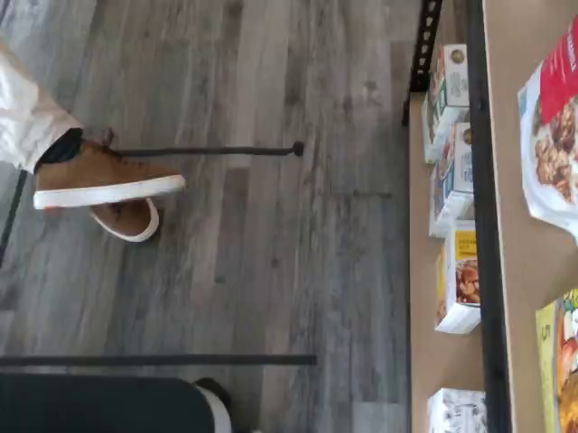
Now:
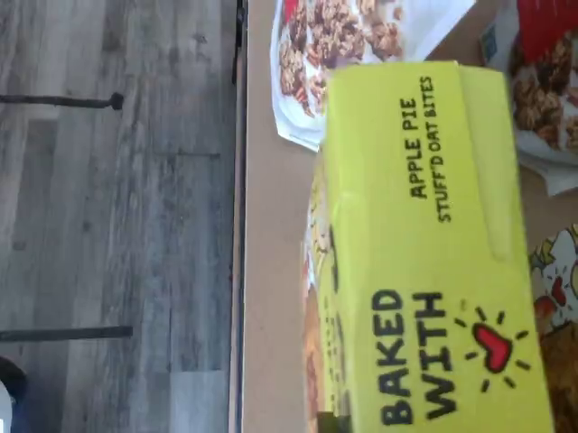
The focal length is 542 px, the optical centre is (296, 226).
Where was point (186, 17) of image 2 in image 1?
[358, 67]
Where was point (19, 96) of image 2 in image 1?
[217, 148]
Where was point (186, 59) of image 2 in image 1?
[359, 106]
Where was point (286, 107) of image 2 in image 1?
[543, 194]
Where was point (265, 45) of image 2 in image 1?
[510, 133]
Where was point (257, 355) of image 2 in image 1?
[527, 415]
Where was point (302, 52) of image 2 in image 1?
[568, 153]
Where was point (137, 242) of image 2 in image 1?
[319, 277]
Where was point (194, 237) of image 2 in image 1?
[370, 274]
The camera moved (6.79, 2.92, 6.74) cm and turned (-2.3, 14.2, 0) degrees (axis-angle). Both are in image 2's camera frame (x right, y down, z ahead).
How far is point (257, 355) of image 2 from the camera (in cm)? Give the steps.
Match in image 1: (527, 415)
Lens distortion: small
With the camera's turn undone = (527, 415) rotated by (2.3, -14.2, 0) degrees = (379, 379)
Parallax in x = 379 - 257 = 122 px
Pixels from centre = 379 - 296 = 83 px
Depth = (focal length * move right - pixels from centre * move ahead) / parallax = (542 * 6.79 - 83 * 6.74) / 122 = (3680.18 - 559.42) / 122 = 3120.76 / 122 = 25.6 cm
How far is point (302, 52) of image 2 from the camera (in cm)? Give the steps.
Match in image 1: (568, 153)
Lens distortion: small
With the camera's turn undone = (568, 153) rotated by (2.3, -14.2, 0) degrees = (417, 138)
Parallax in x = 417 - 302 = 115 px
Pixels from centre = 417 - 296 = 121 px
Depth = (focal length * move right - pixels from centre * move ahead) / parallax = (542 * 6.79 - 121 * 6.74) / 115 = (3680.18 - 815.54) / 115 = 2864.64 / 115 = 24.9 cm
